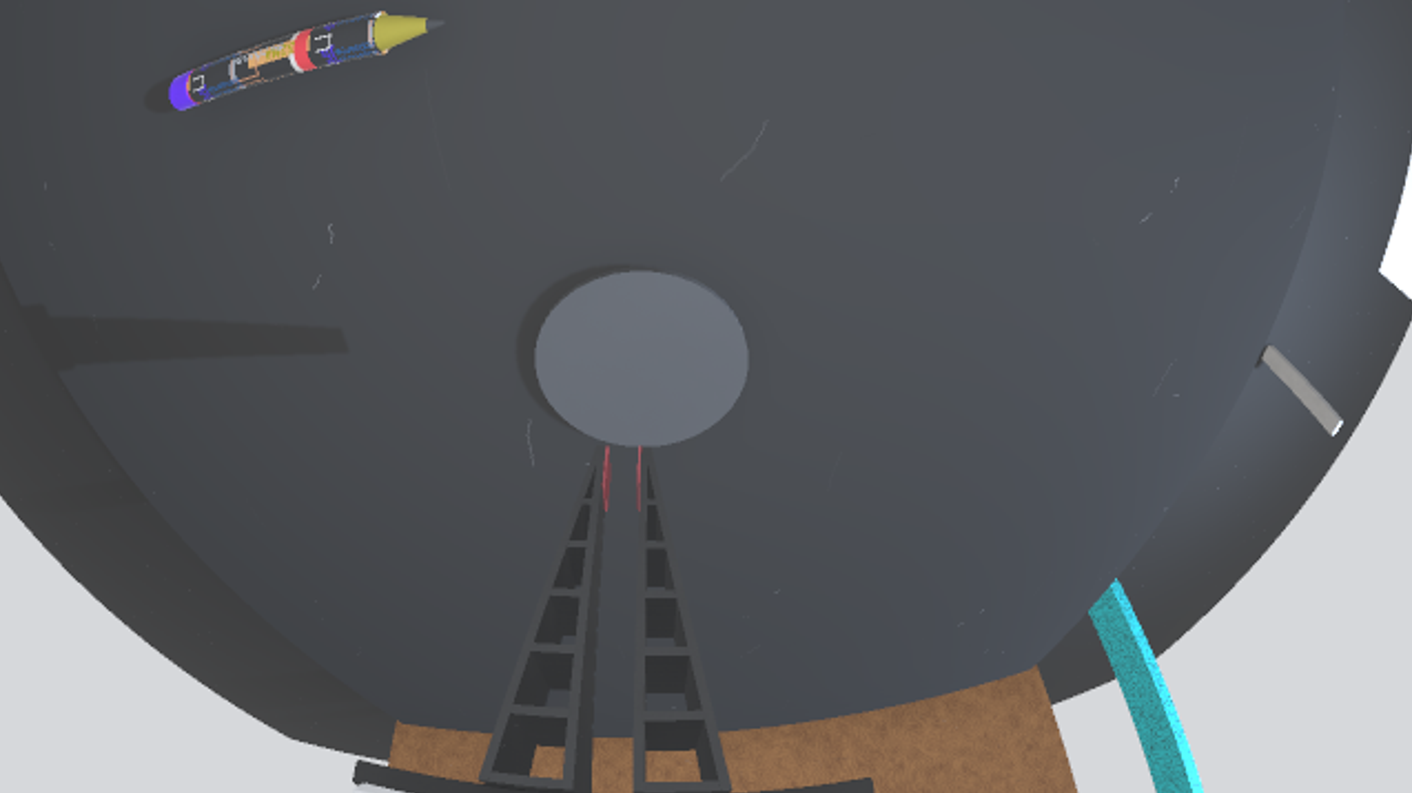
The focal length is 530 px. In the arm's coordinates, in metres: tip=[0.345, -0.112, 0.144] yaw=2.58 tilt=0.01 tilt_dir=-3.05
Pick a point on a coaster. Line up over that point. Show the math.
Coaster: pixel (641, 357)
Spot straight below the gripper: (629, 361)
Gap right in the image ≈ 0.005 m
Gap up in the image ≈ 0.002 m
Image right, in the arm's axes = (cos(yaw), sin(yaw)) = (cos(2.58), sin(2.58)) = (-0.846, 0.533)
Image up, in the arm's axes = (-sin(yaw), cos(yaw)) = (-0.533, -0.846)
Move = gap right × image right + gap up × image up = 0.005 × (-0.846, 0.533) + 0.002 × (-0.533, -0.846) = (-0.005, 0.001) m
Goal = tip + move = (0.345, -0.112) + (-0.005, 0.001) = (0.340, -0.111) m
Length of the move = √((-0.005)² + 0.001²) = 0.005 m
Lined up to begin with (within 0.02 m)? 0.005 < 0.02, so yes
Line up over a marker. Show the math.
Marker: pixel (298, 56)
Spot straight below the gripper: (629, 361)
Gap right in the image ≈ -0.109 m
Gap up in the image ≈ 0.136 m
Image right, in the arm's axes = (cos(yaw), sin(yaw)) = (cos(2.58), sin(2.58)) = (-0.846, 0.533)
Image up, in the arm's axes = (-sin(yaw), cos(yaw)) = (-0.533, -0.846)
Move = gap right × image right + gap up × image up = -0.109 × (-0.846, 0.533) + 0.136 × (-0.533, -0.846) = (0.020, -0.173) m
Goal = tip + move = (0.345, -0.112) + (0.020, -0.173) = (0.365, -0.285) m
Length of the move = √(0.020² + (-0.173)²) = 0.174 m
Lined up to begin with (within 0.02 m)? 0.174 ≥ 0.02, so no
